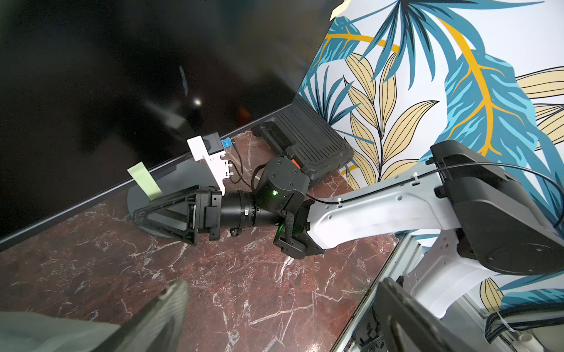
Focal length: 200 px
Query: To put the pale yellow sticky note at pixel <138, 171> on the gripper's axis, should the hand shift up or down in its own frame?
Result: down
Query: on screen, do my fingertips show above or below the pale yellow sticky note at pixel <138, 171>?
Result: below
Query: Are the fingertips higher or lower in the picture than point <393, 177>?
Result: lower
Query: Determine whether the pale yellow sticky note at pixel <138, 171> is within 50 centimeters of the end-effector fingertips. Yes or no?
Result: yes
